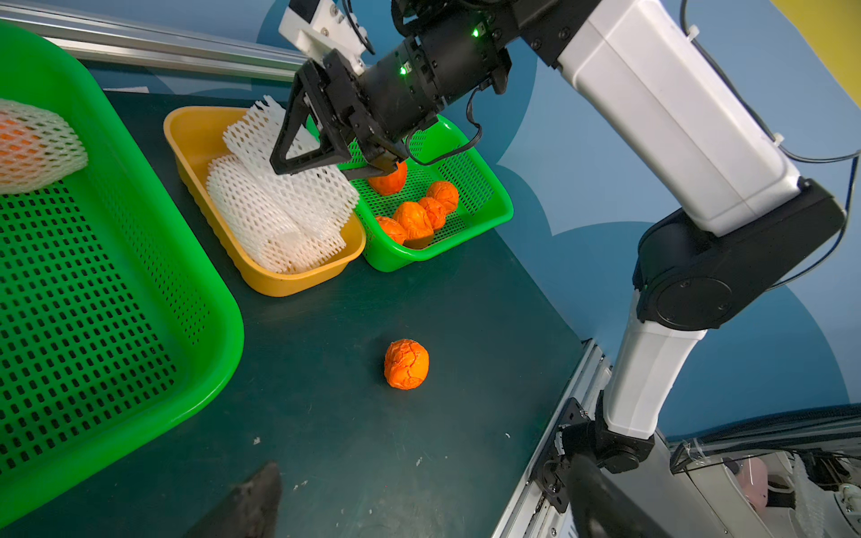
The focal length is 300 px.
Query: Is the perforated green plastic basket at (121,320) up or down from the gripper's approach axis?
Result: You'd move down.
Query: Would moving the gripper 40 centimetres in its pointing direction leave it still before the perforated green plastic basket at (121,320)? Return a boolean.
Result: false
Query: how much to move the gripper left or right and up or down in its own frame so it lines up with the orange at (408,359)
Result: It's 2.2 centimetres left and 16.2 centimetres down in the gripper's frame.
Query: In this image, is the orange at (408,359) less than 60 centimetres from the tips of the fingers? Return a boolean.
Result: true
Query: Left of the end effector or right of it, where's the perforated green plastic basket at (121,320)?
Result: I'm going with left.
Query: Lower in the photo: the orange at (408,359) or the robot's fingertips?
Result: The robot's fingertips are lower in the photo.
